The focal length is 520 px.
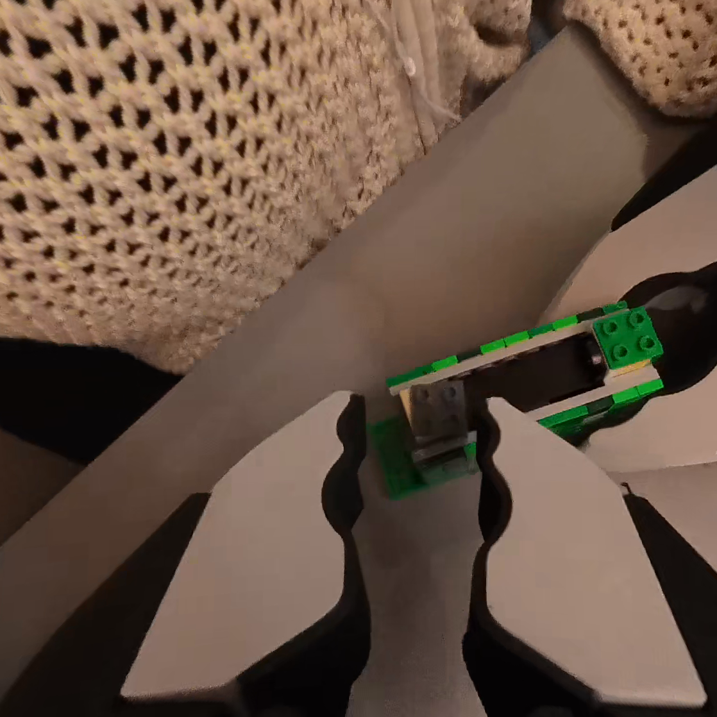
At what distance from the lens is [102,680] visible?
0.202 ft

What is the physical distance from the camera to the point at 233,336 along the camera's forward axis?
9.81 inches

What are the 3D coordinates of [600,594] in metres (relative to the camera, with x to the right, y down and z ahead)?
(0.035, 0.034, 0.066)

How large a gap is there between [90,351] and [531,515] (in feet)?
1.280

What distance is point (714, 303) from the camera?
20.0 cm

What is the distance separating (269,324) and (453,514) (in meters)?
0.119

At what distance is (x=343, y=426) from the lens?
113mm

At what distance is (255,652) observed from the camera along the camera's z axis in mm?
63

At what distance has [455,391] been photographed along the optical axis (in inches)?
6.09

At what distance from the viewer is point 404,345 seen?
22.7cm

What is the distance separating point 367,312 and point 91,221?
0.108 meters

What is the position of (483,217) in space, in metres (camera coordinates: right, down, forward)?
(0.058, -0.061, 0.239)

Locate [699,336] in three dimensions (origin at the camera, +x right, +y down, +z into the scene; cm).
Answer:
(13.8, -0.8, 19.7)

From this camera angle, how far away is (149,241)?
182 mm

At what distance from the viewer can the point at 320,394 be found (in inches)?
9.01
